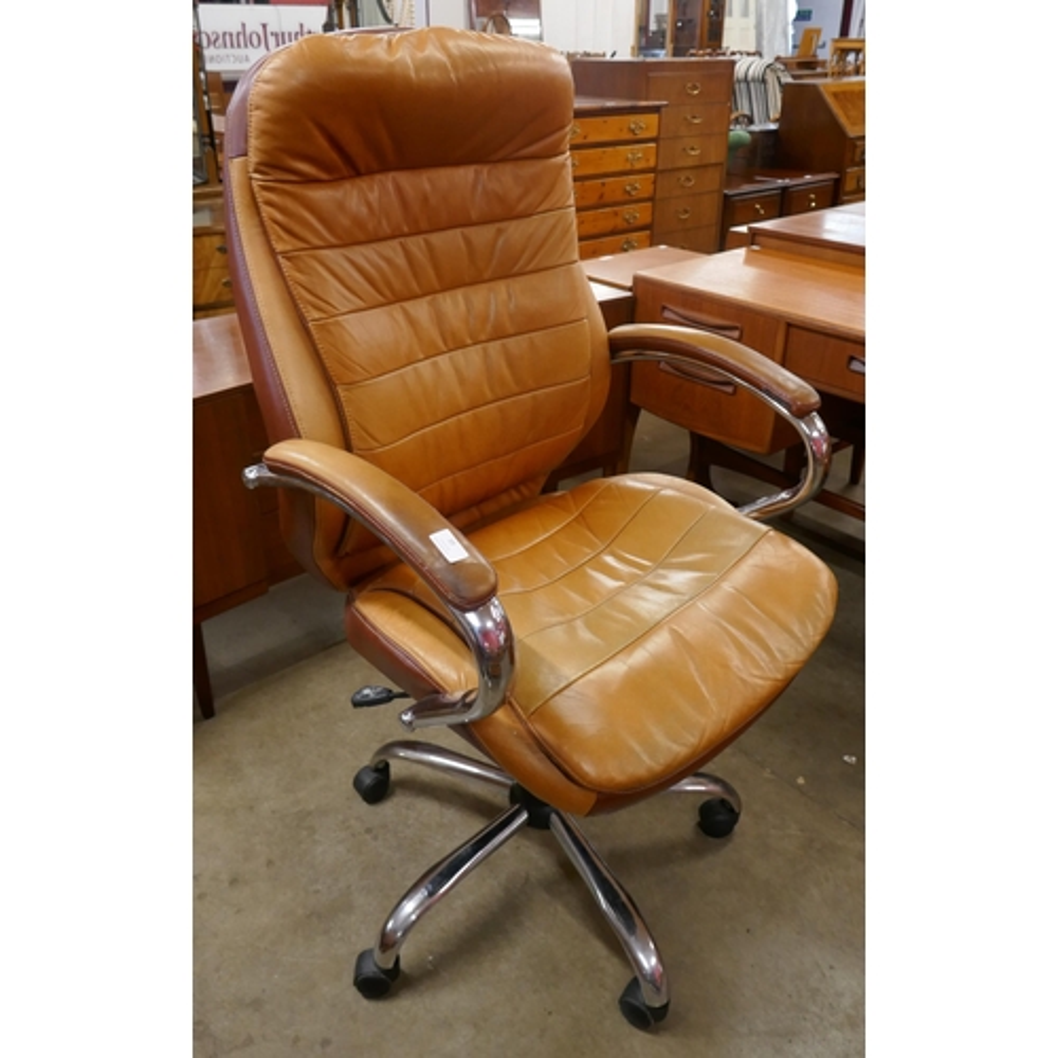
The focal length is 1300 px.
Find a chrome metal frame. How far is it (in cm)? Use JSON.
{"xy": [502, 834], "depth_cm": 170.4}
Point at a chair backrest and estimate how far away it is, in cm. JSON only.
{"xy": [411, 269], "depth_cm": 157.5}
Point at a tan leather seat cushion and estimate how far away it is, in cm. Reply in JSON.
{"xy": [625, 631], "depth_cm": 149.4}
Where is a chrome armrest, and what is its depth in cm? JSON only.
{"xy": [420, 553], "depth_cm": 127.8}
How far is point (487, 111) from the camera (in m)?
1.558
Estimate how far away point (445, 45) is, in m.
1.501
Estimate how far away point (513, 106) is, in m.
1.579
